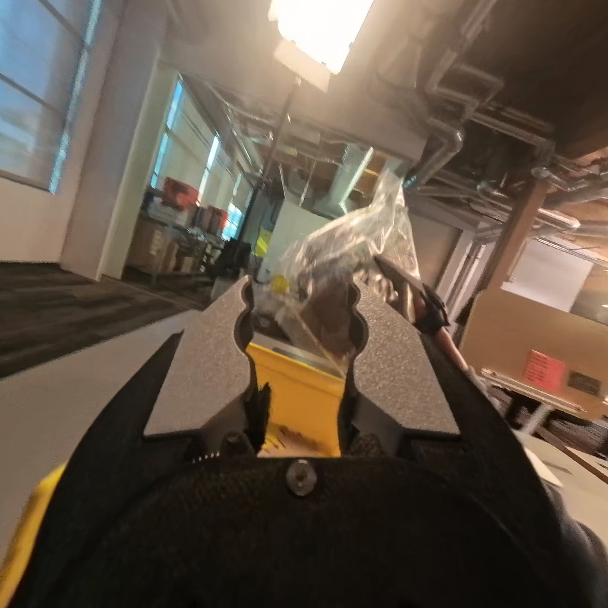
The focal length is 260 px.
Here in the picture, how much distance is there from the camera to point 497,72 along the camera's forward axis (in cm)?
224.6

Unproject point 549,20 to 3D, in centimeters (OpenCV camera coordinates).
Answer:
(173.4, -199.8, 179.9)

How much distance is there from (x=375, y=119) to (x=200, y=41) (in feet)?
6.35

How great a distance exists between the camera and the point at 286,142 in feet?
13.68

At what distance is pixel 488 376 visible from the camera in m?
0.62

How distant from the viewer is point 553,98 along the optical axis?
90.66 inches

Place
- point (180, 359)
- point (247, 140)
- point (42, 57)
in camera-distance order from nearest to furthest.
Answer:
point (180, 359)
point (42, 57)
point (247, 140)

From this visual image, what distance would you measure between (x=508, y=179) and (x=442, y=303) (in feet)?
12.93

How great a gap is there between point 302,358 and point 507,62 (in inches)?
123.15

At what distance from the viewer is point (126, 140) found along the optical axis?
2602 mm

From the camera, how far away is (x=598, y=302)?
4558 mm

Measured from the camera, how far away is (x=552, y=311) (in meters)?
0.65

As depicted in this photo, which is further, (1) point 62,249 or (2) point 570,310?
(2) point 570,310

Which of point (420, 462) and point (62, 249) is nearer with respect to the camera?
point (420, 462)

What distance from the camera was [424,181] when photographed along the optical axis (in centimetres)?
324.6

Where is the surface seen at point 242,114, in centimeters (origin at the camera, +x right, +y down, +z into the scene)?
(-93.1, -287.1, 385.7)

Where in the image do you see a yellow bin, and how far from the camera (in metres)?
[296,381], 0.387 metres

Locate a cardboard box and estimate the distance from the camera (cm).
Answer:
(526, 332), 64.2 cm

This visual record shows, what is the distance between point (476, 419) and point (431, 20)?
284.5 cm
